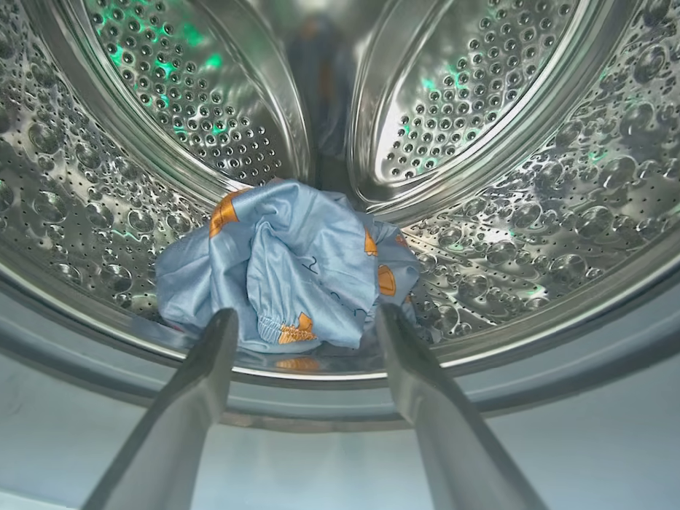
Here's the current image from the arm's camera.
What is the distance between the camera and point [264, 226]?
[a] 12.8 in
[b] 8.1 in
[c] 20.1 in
b
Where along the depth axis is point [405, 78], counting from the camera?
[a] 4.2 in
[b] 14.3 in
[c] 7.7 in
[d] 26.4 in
b
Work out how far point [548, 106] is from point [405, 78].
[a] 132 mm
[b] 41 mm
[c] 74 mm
a
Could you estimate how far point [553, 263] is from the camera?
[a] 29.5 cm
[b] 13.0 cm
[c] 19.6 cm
a
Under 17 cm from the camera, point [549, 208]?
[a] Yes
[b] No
b
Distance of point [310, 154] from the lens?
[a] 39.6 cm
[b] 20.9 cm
a
